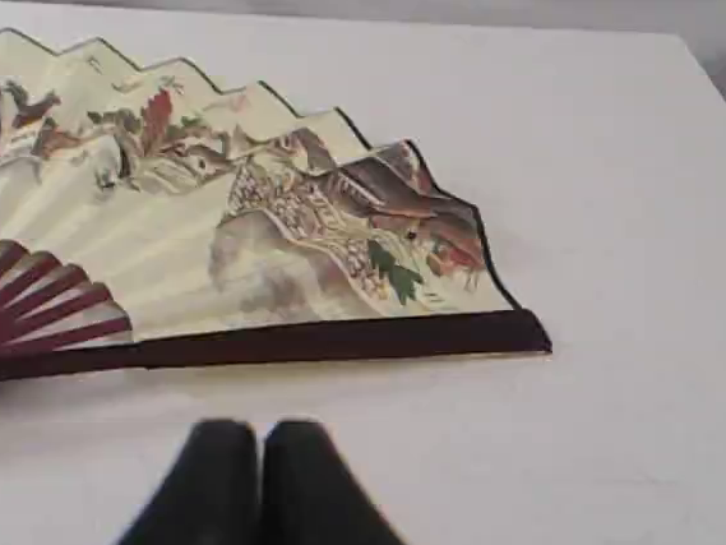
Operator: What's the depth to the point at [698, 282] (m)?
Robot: 0.613 m, roughly.
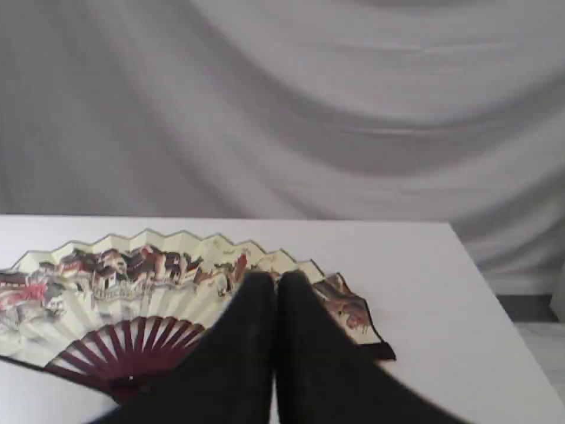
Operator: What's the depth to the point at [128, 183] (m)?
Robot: 1.635 m, roughly.
